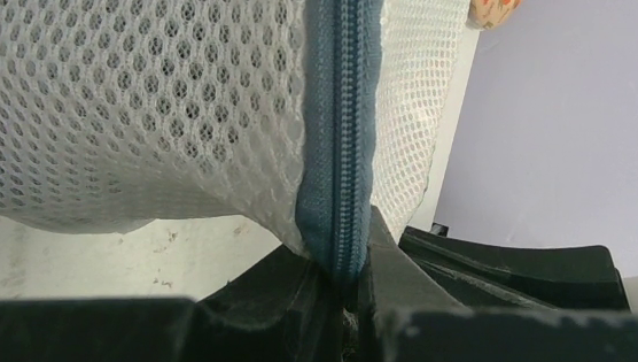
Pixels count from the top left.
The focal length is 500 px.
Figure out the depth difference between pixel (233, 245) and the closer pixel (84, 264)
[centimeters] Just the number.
9.1
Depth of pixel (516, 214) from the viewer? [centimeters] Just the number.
69.1
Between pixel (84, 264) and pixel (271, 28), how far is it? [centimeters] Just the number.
19.7
